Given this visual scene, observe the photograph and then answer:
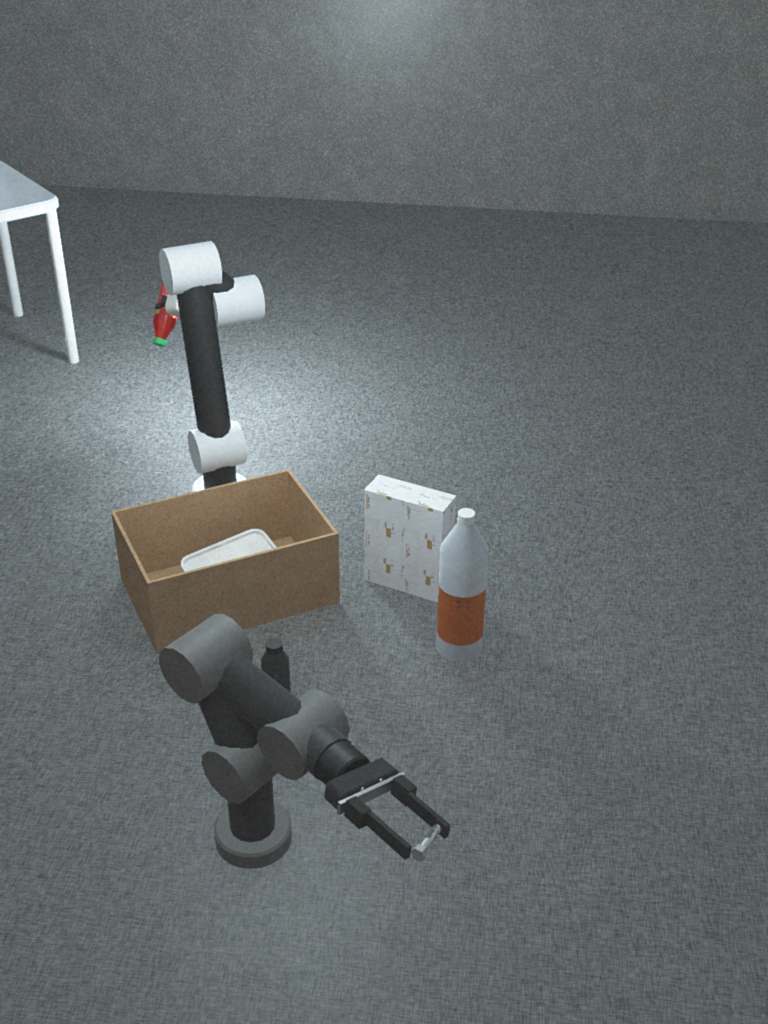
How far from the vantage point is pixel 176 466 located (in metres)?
2.81

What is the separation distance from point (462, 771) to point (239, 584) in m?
0.56

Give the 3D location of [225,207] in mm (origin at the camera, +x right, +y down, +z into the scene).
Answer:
(-577, -1108, 4290)

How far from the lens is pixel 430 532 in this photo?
2297 mm

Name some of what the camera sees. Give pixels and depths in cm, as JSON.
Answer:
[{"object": "bottle", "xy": [462, 590], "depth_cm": 213.7}]

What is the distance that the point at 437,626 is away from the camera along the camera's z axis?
2.23 metres

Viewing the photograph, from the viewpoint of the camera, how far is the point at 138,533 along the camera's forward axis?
7.846 feet

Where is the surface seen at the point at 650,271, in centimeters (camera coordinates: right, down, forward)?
(86.3, -77.9, 382.0)

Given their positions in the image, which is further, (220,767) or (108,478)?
(108,478)

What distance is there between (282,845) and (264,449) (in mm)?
1248

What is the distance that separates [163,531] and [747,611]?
1193mm

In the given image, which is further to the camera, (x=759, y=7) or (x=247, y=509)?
(x=759, y=7)

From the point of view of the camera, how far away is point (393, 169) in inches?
168.03

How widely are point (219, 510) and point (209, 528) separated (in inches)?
1.80

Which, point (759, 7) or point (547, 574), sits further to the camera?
point (759, 7)

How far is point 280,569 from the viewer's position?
2269mm

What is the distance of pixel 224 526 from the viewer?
2476 millimetres

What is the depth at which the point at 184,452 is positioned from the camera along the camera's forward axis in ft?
9.39
